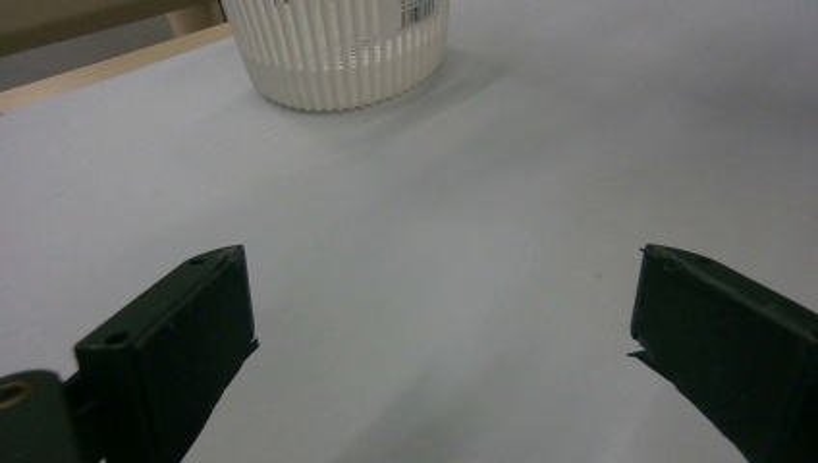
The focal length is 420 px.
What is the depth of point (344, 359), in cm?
16.0
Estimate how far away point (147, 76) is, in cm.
33.0
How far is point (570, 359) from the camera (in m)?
0.157
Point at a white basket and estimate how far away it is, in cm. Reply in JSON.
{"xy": [336, 53], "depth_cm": 24.9}
